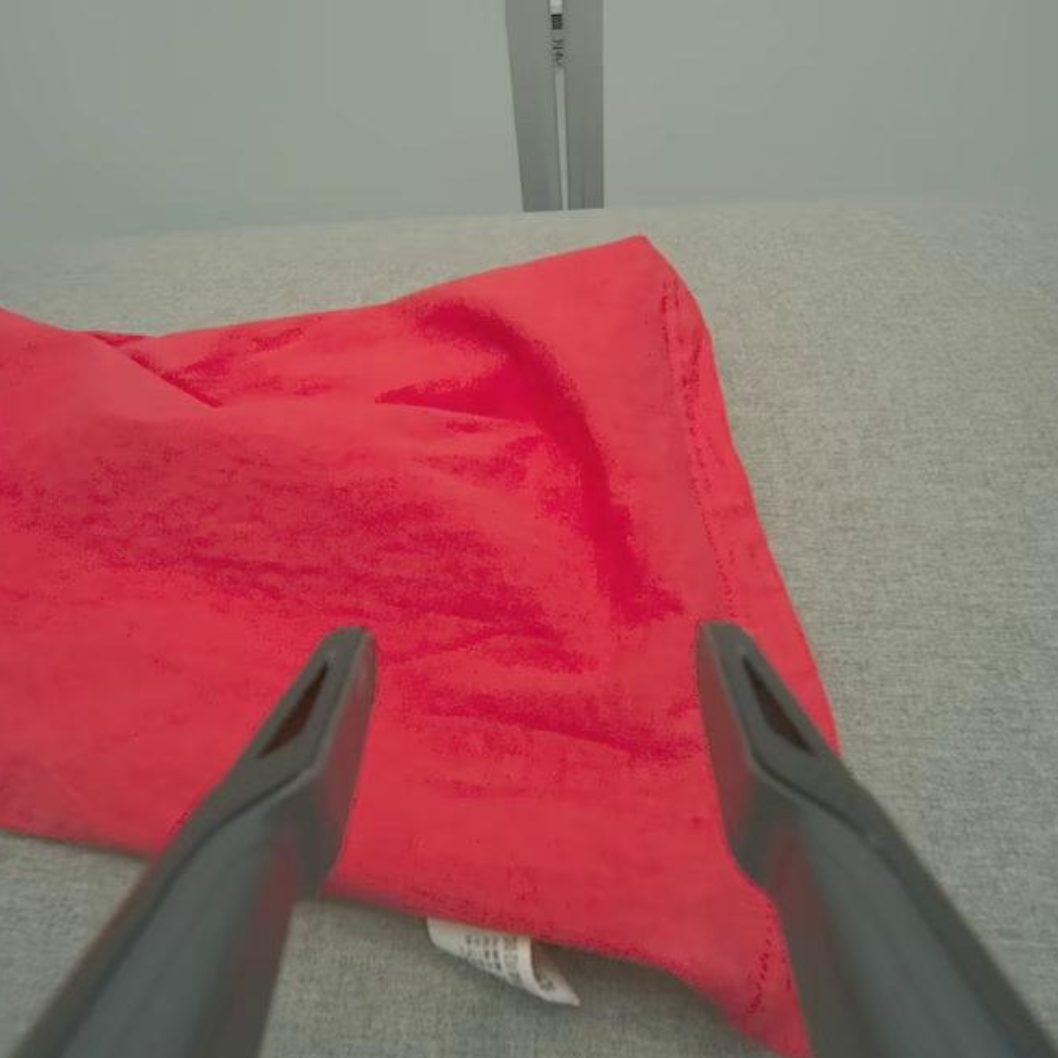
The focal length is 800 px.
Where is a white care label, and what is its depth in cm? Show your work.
Position in the image: (509, 956)
Opposite edges: (437, 919), (571, 987)
Apparent span = sqrt((571 - 437)^2 + (987 - 919)^2) = 150 px
Physical span ≈ 3.0 cm
Distance = focal length * physical span / apparent span = 800 * 3.0 / 150 = 16.0 cm
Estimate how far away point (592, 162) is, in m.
0.702
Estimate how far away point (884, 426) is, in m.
0.261
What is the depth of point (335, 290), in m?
0.369
